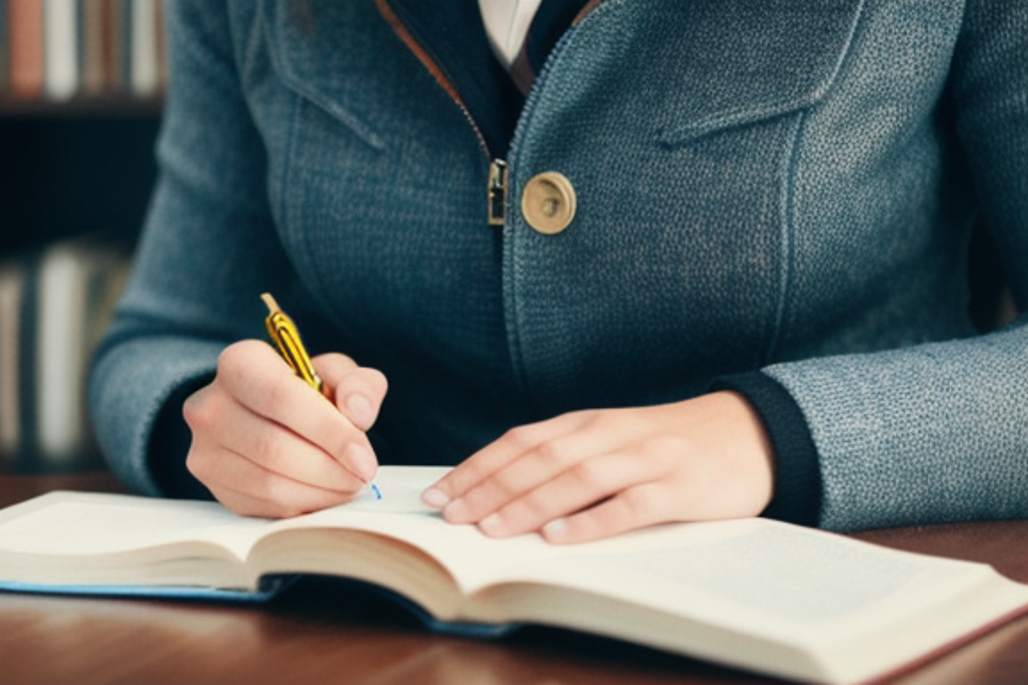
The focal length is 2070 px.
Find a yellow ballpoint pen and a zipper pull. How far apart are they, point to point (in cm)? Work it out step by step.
Yellow ballpoint pen: pixel (297, 354), depth ≈ 98.0 cm
Zipper pull: pixel (497, 191), depth ≈ 110.8 cm
Difference across the image ≈ 12.7 cm
Depth difference = 110.8 - 98.0 = 12.8 cm
Total distance = √(difference across the image² + depth difference²) = √(12.7² + 12.8²) = 18.0 cm
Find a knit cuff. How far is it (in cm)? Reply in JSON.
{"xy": [784, 445], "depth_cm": 93.5}
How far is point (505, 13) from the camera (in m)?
1.113
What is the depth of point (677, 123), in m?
1.075
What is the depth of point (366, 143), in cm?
117.0
